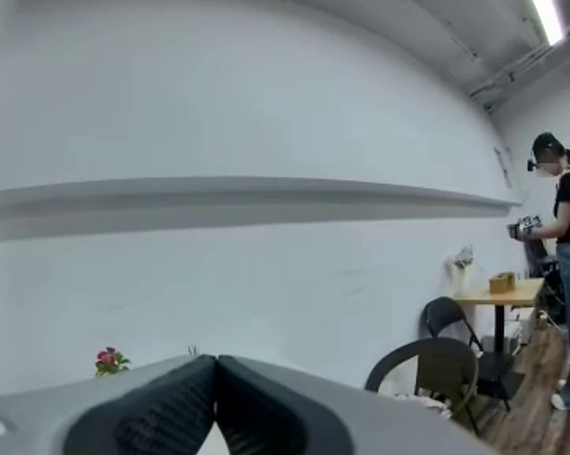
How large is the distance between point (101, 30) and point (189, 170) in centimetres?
96.3

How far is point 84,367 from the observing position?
1.900 feet

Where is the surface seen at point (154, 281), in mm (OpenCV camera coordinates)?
(-486, 209, 789)

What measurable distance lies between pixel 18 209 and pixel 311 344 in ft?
4.67

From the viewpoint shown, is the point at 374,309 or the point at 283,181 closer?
the point at 283,181

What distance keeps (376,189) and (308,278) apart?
2.156 feet

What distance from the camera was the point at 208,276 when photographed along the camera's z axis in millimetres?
893

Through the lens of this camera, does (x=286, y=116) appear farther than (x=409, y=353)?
No

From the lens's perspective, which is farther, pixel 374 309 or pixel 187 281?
pixel 374 309

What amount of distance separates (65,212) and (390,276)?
1667 mm

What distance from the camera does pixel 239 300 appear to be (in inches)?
36.76

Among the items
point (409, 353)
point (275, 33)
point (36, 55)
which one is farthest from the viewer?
point (275, 33)

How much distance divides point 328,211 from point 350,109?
62.2cm

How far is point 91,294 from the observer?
0.66 meters

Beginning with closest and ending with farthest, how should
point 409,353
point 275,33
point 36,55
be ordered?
point 36,55 → point 409,353 → point 275,33

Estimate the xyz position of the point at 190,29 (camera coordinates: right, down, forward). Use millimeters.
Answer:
(-432, -1084, 997)

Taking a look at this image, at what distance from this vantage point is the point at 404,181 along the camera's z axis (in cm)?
138.6

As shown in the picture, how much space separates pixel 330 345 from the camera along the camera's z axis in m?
1.09

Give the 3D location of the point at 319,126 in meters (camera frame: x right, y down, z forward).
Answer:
(0.185, -0.498, 1.166)

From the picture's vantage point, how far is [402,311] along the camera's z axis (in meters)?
1.39

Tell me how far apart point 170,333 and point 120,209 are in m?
0.54

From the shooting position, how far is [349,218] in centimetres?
132.5

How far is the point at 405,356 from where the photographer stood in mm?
1175
